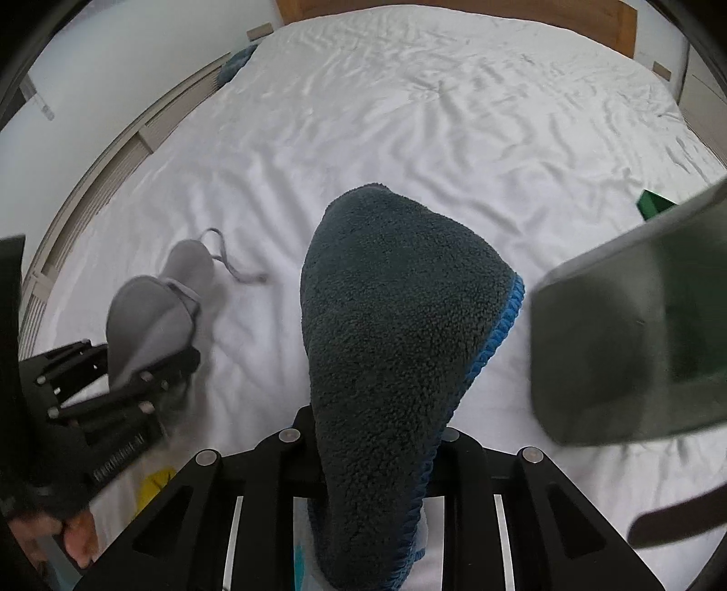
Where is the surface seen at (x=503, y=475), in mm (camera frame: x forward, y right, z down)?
(59, 34, 44)

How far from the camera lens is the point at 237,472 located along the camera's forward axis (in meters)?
0.061

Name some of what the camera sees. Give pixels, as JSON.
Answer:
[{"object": "grey-green bin", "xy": [636, 341]}, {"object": "dark teal fleece cloth", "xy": [395, 328]}]

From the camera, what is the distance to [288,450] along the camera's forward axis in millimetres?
67

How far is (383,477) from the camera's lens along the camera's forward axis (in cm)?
5.7

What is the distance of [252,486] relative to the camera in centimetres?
5.2

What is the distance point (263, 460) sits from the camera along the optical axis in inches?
2.45

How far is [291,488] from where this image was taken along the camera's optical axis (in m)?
0.059

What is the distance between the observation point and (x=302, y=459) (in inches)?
2.61

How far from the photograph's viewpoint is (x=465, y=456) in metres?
0.064
